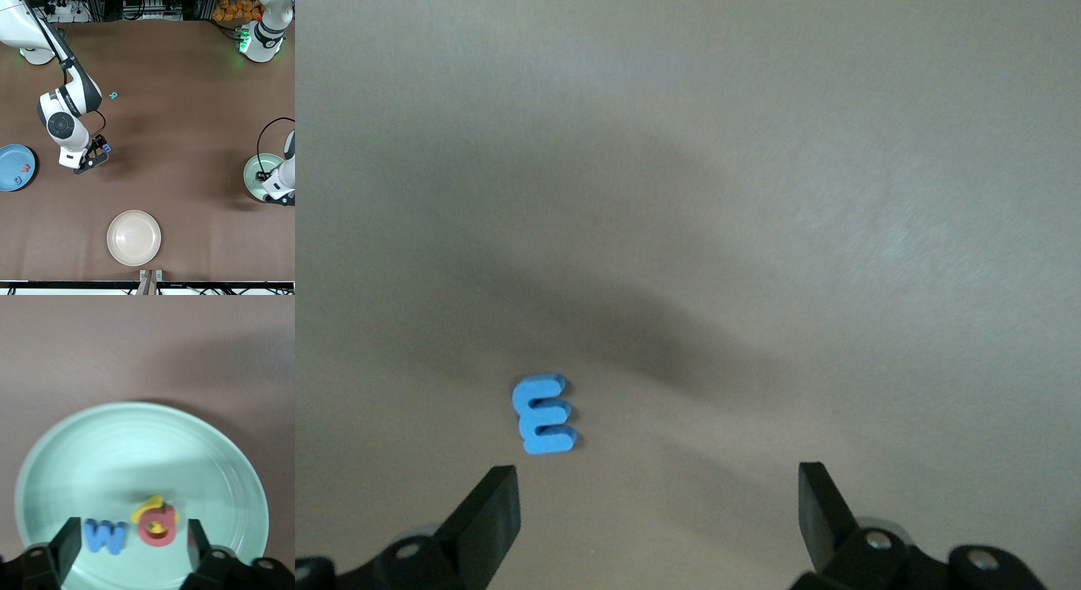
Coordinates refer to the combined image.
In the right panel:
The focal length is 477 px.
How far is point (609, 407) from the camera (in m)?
0.226
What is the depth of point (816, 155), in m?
0.197
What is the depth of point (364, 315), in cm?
22.0
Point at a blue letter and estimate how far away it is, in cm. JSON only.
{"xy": [543, 415], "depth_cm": 22.0}
